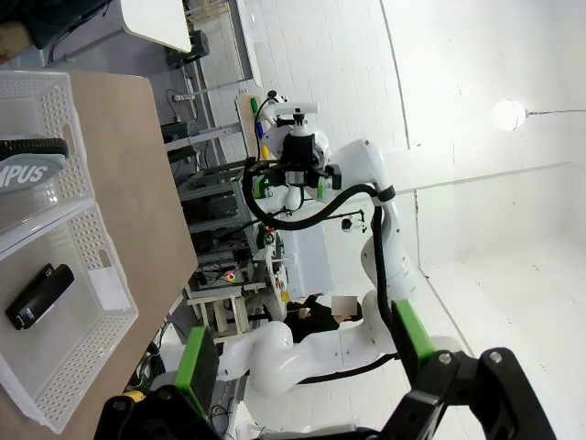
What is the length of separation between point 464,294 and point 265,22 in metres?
3.868

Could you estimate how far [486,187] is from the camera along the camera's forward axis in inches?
149.70

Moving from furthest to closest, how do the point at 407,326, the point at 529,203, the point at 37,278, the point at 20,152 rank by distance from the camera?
the point at 529,203, the point at 37,278, the point at 20,152, the point at 407,326

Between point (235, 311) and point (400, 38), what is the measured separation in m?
3.295

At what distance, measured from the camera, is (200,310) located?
290.4 centimetres

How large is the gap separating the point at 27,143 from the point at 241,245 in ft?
7.842

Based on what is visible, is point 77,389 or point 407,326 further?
point 77,389

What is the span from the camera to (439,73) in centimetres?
329.0

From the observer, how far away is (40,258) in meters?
0.391

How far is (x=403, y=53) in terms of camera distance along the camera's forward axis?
3.241 m

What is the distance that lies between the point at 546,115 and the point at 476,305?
2647 millimetres

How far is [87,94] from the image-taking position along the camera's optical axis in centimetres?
55.0

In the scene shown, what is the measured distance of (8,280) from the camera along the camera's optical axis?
0.319 m

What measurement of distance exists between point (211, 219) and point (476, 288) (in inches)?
124.11

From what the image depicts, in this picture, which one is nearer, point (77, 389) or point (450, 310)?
point (77, 389)

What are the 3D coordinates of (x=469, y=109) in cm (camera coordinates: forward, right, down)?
(342.1, 208.0, -136.4)

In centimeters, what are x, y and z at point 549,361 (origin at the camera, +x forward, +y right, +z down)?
(220.5, 233.7, 125.3)

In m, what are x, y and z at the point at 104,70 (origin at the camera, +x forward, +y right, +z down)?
(1.885, -1.322, -1.076)

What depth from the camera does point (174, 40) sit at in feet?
3.408

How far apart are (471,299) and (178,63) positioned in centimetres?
414.5

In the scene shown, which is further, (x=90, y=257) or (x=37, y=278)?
(x=90, y=257)

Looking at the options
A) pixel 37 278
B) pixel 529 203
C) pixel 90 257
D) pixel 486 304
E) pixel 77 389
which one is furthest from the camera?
pixel 529 203

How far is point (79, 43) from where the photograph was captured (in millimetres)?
1542
